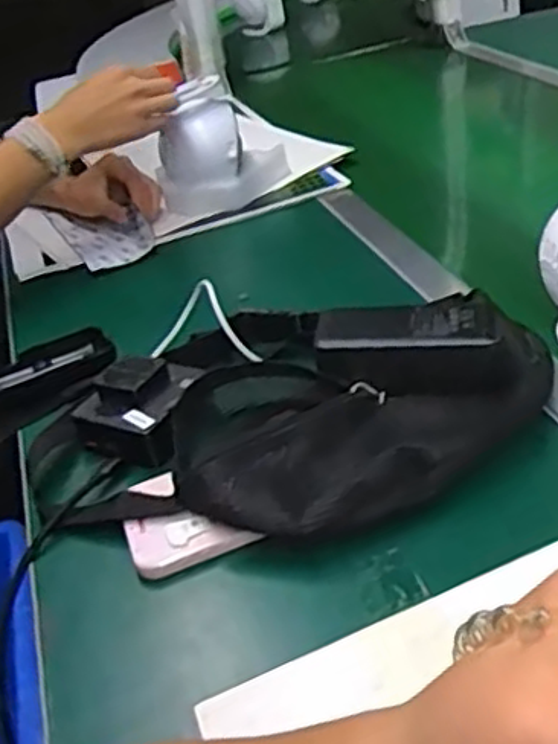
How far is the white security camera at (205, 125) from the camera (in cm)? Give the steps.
Edges: (202, 77), (201, 186)
Actual size ≈ 12.3 cm
Size in the image = √((202 - 201)² + (186 - 77)²) = 109 px
Focal length ≈ 850 px
Depth = focal length · actual size / size in the image = 850 · 12.3 / 109 = 95.9 cm
